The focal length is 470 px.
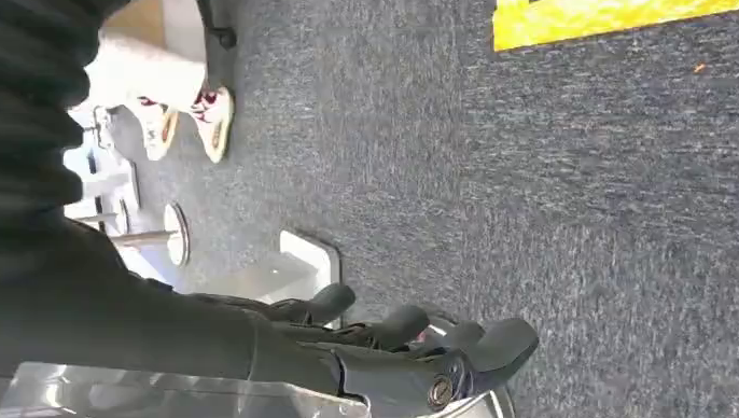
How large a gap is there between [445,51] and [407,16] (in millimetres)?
123

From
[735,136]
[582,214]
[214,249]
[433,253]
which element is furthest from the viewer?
[214,249]

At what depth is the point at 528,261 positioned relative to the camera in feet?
2.36

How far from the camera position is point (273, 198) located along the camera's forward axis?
1.46 meters

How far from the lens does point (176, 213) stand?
2.44m

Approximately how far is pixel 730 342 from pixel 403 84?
2.153 feet

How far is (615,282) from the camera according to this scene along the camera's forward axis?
0.61m

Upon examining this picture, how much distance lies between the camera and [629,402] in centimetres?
61.0

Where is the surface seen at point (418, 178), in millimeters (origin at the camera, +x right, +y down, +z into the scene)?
(96, -59, 902)

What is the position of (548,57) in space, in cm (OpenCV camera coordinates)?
(25.3, -21.3, 64.7)

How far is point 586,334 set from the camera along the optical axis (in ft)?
2.14

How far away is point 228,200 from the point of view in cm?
178.7

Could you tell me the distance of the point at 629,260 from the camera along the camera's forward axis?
587mm

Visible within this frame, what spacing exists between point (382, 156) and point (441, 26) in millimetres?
290

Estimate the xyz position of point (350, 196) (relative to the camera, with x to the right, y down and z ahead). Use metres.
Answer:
(-0.043, -0.029, 1.103)

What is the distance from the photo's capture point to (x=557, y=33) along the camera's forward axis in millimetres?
630

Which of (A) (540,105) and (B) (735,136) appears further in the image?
(A) (540,105)

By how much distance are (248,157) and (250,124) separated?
11.9 cm

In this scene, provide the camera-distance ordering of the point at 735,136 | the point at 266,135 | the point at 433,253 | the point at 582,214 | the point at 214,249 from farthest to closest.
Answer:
1. the point at 214,249
2. the point at 266,135
3. the point at 433,253
4. the point at 582,214
5. the point at 735,136

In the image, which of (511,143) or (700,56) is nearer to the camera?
(700,56)

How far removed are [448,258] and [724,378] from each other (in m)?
0.45

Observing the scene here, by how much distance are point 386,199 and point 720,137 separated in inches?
24.27
